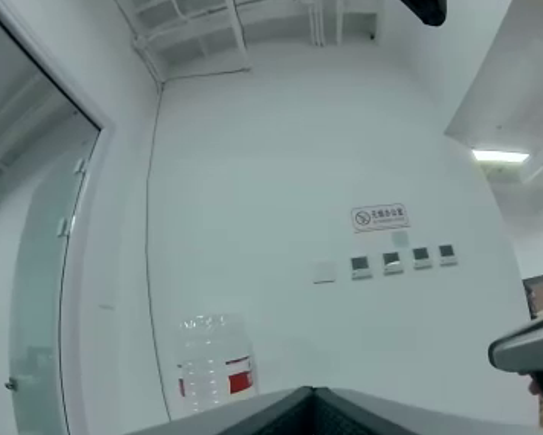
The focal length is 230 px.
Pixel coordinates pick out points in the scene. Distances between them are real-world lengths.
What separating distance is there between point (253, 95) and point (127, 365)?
5.380ft

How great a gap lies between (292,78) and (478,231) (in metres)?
1.418

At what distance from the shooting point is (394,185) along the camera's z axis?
1.005 metres

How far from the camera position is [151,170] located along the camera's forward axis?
4.341 feet

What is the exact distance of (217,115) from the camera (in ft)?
4.689

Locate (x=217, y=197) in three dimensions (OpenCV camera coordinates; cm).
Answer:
(-26.1, -9.9, 113.7)

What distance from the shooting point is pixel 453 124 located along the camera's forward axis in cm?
104.9

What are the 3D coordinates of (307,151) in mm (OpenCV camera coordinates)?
(174, -334, 1169)

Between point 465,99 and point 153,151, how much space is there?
68.19 inches

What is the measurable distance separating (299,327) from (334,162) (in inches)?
30.83

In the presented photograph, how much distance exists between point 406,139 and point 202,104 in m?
1.260

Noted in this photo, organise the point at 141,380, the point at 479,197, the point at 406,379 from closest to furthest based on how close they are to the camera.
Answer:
the point at 406,379, the point at 141,380, the point at 479,197

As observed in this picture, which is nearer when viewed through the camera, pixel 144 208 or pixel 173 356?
pixel 173 356

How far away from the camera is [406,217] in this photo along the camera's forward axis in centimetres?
92.4

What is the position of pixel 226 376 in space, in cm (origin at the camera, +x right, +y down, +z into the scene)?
(-14.7, 45.5, 56.9)

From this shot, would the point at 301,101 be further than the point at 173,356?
Yes

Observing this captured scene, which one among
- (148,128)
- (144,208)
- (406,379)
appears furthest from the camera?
(148,128)

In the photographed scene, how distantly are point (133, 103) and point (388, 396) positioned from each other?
83.43 inches

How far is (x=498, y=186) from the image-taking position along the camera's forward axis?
257.8 centimetres

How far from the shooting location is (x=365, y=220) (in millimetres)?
949

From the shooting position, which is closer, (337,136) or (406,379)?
(406,379)

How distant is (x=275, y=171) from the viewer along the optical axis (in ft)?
3.753

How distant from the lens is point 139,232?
3.725ft
